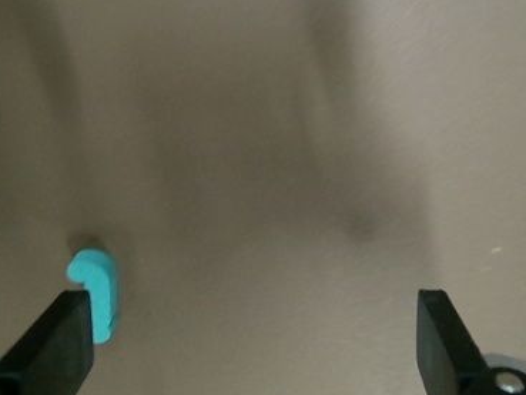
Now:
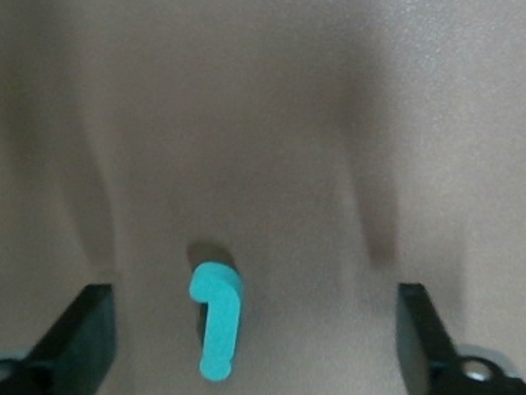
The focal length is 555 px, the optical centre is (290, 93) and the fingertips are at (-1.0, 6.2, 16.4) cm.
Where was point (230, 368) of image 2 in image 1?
[109, 334]
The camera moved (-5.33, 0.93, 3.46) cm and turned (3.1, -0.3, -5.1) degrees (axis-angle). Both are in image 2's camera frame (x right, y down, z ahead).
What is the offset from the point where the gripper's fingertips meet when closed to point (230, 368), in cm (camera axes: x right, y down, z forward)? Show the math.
Match in image 1: (109, 334)
Lens distortion: small
Corrected for the turn = (109, 334) rotated by (-3.1, 0.3, 5.1) degrees = (85, 353)
Disparity in x = 85 - 230 = -145 px
Pixels from centre = 85 - 290 = -205 px
Depth = (focal length * move right - pixels from centre * move ahead) / disparity = (555 * (-5.33) - (-205) * 3.46) / (-145) = (-2958.15 - (-709.3)) / (-145) = -2248.85 / (-145) = 15.5 cm
Right of the camera = (x - centre x) * depth / focal length = (230 - 290) * 15.5 / 555 = -1.7 cm
Down from the camera = (y - centre y) * depth / focal length = (368 - 93) * 15.5 / 555 = 7.7 cm
From the fingertips = (right, down, depth) - fingertips = (-1.7, 7.7, 15.5) - (-1.0, 6.2, 16.4) = (-0.7, 1.5, -0.9) cm
Would closing now pinch that exact spot? maybe
